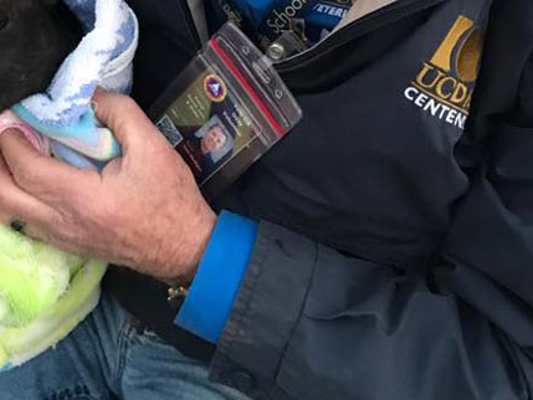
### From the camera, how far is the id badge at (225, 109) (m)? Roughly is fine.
1.09

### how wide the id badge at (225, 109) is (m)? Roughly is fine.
0.10

